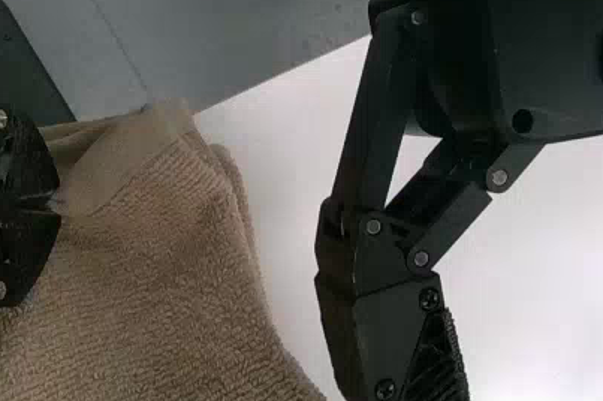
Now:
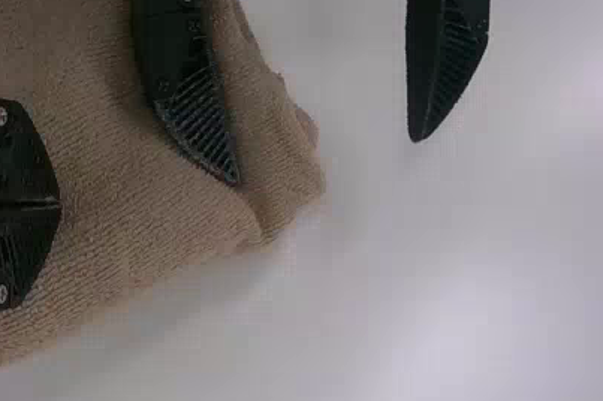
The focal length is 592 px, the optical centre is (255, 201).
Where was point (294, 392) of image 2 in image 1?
out of view
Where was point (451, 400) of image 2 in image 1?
out of view
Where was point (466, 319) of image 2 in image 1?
out of view
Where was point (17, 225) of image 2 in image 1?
on the gripper
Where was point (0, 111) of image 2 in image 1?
on the gripper
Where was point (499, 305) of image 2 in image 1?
out of view
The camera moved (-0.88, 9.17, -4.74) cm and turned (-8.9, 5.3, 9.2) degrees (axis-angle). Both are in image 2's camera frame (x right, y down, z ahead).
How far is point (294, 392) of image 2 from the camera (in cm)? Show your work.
Same point in image 1: out of view, so can't triangulate
Estimated depth ≈ 30.5 cm
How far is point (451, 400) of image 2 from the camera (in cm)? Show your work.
Same point in image 1: out of view, so can't triangulate
Estimated depth ≈ 35.3 cm
